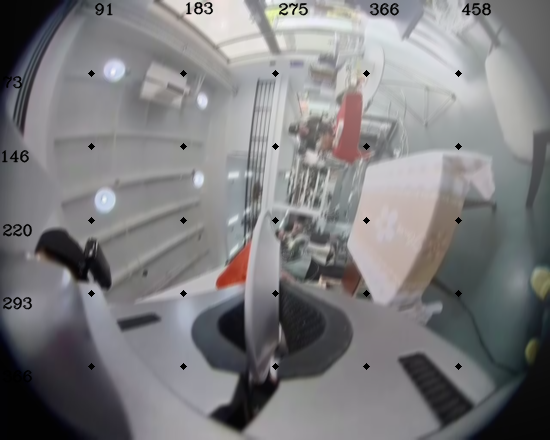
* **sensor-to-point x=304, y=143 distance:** 1.98 m.
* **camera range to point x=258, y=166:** 5.00 m.
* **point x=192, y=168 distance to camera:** 4.78 m.
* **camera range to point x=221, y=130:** 4.62 m.
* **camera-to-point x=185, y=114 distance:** 3.47 m.
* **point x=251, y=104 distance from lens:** 4.11 m.
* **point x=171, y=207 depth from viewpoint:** 4.25 m.
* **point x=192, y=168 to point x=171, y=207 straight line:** 1.83 m.
